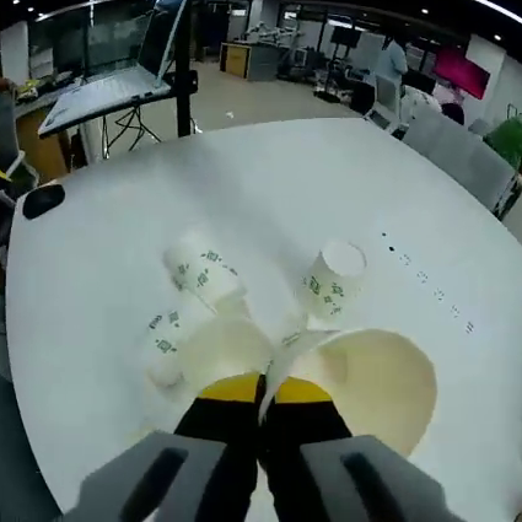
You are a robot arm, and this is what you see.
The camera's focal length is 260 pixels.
If a background remover erased everything farther away than the nearer of the paper cup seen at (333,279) and the laptop, would the paper cup be erased?

no

If you cut out the laptop and the paper cup and pasted them in a row keeping their left-to-right order, which would be leftmost, the paper cup or the laptop?

the laptop

To shift the view from the paper cup toward the laptop, should the camera pan left or right?

left

Suppose the paper cup and the laptop traded spots. Would the paper cup then be nearer the camera than the laptop?

no

